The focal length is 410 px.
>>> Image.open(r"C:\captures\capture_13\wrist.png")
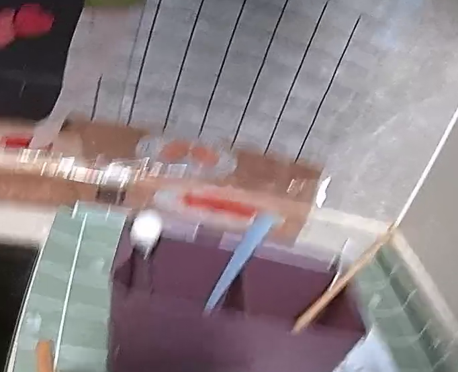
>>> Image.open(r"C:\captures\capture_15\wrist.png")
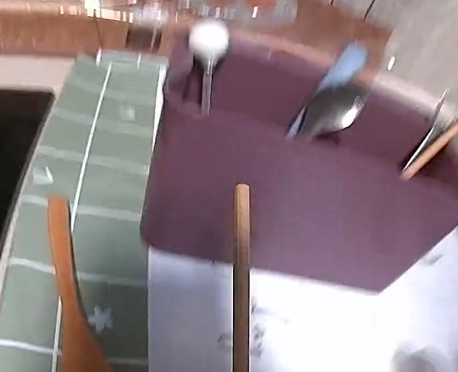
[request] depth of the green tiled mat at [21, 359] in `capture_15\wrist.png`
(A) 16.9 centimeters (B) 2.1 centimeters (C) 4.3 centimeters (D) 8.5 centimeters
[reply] (A) 16.9 centimeters
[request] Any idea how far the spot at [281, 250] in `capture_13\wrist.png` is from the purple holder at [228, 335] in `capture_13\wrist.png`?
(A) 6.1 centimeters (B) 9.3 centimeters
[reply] (B) 9.3 centimeters
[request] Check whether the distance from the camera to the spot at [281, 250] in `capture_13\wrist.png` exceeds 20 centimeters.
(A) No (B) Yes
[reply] (B) Yes
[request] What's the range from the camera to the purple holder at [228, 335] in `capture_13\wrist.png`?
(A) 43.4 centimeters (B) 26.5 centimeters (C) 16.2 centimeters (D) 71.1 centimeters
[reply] (B) 26.5 centimeters
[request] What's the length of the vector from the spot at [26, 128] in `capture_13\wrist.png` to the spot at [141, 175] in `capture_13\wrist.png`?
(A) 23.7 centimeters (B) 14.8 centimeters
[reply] (B) 14.8 centimeters
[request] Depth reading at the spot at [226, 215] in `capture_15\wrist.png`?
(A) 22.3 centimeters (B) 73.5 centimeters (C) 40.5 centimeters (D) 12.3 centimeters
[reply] (A) 22.3 centimeters
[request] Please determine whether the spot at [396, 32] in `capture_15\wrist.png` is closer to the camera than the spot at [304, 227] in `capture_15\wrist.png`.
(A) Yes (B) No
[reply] (B) No
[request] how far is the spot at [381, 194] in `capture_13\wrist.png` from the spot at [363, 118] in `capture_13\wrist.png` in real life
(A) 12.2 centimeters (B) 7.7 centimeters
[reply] (A) 12.2 centimeters
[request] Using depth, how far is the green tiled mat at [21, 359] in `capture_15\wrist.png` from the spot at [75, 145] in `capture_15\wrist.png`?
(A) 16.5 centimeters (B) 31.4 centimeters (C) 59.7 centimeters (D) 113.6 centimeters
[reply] (A) 16.5 centimeters
